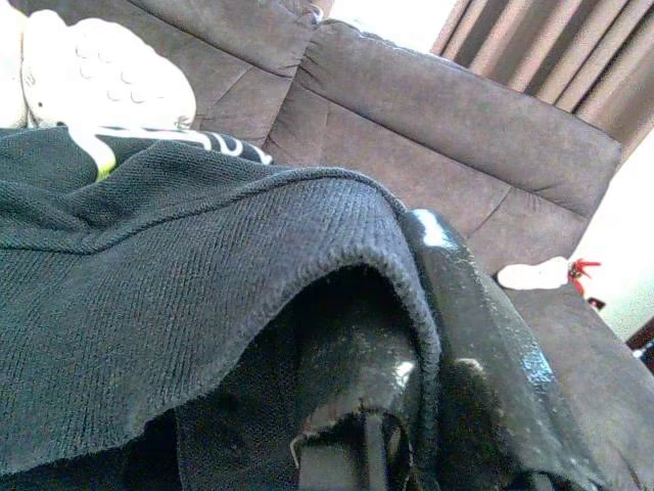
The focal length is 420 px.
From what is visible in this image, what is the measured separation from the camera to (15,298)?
7.9 centimetres

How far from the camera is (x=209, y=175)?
100mm

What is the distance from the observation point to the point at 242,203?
0.255 feet

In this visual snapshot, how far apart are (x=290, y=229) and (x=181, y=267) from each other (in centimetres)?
2.2

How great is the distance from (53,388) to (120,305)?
0.64 inches

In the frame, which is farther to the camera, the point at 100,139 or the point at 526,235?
the point at 526,235

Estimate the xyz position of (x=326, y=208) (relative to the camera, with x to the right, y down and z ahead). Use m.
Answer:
(0.000, -0.006, 0.067)

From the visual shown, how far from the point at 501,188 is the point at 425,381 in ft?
3.370

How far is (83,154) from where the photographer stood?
0.378ft

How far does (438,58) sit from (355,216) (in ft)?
3.241

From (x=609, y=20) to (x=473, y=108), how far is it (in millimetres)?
528

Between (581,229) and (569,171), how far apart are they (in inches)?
6.32

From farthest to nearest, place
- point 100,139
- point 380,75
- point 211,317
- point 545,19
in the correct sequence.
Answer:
1. point 545,19
2. point 380,75
3. point 100,139
4. point 211,317

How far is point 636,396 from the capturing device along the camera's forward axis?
2.485 feet

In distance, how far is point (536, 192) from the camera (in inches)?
39.29

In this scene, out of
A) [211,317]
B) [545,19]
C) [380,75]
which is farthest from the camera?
[545,19]

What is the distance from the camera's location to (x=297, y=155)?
95.5 cm

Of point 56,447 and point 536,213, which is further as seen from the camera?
point 536,213

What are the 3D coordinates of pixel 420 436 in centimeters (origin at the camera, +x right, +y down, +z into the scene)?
(1.3, 2.6, 5.6)

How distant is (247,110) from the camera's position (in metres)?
0.930

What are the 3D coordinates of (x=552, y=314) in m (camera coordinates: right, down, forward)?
(0.521, 0.164, 0.955)

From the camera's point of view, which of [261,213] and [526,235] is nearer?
[261,213]

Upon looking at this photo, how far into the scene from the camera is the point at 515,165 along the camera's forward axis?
3.168 ft
